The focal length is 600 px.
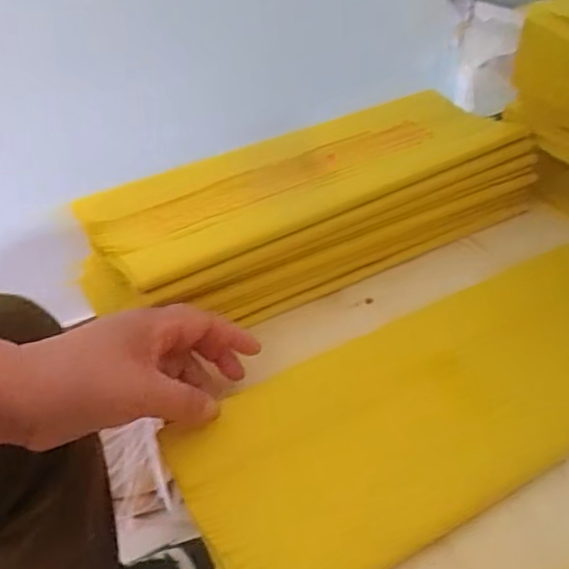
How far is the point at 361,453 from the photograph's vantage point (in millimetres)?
337

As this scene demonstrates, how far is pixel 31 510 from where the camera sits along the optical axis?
1.367 ft

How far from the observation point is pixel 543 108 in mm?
503

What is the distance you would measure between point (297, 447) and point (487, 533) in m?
0.11

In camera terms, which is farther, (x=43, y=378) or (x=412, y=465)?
(x=412, y=465)

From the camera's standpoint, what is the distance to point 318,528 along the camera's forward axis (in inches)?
11.88

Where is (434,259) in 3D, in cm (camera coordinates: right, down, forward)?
(12.5, -2.1, 50.1)

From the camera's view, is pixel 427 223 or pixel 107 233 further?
pixel 427 223

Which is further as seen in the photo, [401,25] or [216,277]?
[401,25]

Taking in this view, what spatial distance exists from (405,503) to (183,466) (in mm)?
121

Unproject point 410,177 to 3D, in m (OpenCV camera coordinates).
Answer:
(0.100, -0.084, 0.477)

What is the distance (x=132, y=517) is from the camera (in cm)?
77.3

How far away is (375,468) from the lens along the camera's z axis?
329 millimetres

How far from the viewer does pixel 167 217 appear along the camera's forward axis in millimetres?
448

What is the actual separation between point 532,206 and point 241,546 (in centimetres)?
40.0

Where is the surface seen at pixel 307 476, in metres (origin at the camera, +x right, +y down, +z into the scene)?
(0.012, 0.104, 0.326)

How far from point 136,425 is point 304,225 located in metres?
0.53

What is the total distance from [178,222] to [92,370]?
164 mm

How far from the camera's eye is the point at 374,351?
0.40 m

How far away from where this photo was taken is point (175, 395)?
32.6cm

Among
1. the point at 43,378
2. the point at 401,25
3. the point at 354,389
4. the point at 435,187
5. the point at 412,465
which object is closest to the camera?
the point at 43,378

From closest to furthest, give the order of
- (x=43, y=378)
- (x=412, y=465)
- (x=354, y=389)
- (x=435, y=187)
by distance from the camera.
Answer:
1. (x=43, y=378)
2. (x=412, y=465)
3. (x=354, y=389)
4. (x=435, y=187)
